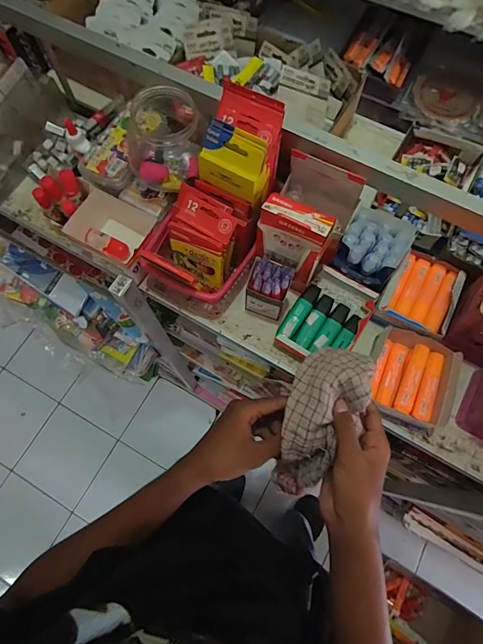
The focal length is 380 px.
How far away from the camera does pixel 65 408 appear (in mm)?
1497

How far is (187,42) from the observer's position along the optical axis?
0.705 m

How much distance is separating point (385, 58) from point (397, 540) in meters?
1.675

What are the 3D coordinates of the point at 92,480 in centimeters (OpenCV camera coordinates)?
(-56.1, 59.4, 143.6)

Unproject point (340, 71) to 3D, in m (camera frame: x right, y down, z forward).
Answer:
(0.169, -0.430, 0.656)

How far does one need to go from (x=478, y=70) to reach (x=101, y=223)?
1.446 metres

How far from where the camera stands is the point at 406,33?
133.3 centimetres

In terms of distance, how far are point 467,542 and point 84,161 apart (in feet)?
4.941

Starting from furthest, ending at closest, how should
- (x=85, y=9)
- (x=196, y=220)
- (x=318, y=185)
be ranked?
1. (x=85, y=9)
2. (x=318, y=185)
3. (x=196, y=220)

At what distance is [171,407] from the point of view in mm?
1575

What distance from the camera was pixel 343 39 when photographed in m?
1.380

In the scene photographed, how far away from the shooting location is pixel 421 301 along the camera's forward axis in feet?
1.917

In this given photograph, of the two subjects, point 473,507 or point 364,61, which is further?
point 364,61

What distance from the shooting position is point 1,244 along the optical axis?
42.11 inches

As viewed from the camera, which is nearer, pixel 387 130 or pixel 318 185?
pixel 318 185

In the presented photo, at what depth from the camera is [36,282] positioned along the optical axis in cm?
101.5

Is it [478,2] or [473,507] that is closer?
[473,507]

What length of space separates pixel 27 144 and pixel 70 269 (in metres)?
0.248

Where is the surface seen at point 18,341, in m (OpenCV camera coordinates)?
(-0.874, 0.077, 1.503)

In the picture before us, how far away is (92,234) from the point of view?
25.41 inches

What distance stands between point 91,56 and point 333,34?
1091 mm

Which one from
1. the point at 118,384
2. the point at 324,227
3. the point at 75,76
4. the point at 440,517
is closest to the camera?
the point at 324,227

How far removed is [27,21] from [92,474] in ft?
4.437
